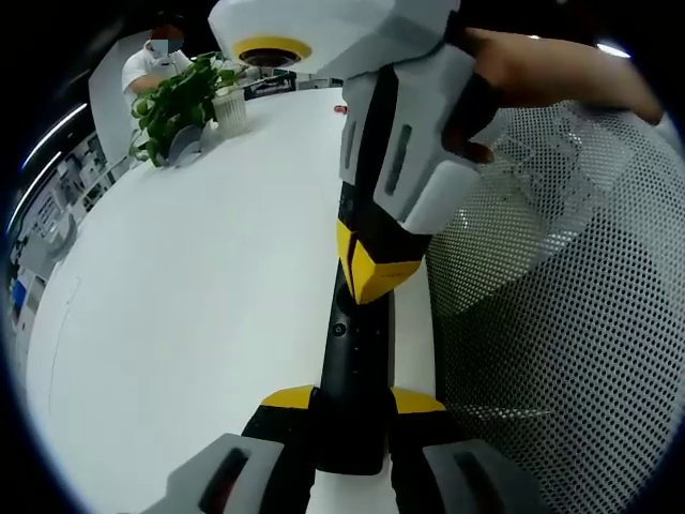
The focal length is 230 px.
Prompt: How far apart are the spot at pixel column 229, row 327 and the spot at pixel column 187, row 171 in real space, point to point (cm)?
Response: 40.1 centimeters.

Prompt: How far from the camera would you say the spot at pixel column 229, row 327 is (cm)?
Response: 14.8 centimeters.

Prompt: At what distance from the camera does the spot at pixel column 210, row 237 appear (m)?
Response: 0.207 meters.

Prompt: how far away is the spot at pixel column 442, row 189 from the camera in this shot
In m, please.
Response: 0.063 meters.

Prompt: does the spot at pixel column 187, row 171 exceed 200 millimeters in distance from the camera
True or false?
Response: True.

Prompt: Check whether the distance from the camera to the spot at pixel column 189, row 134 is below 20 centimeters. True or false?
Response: False.

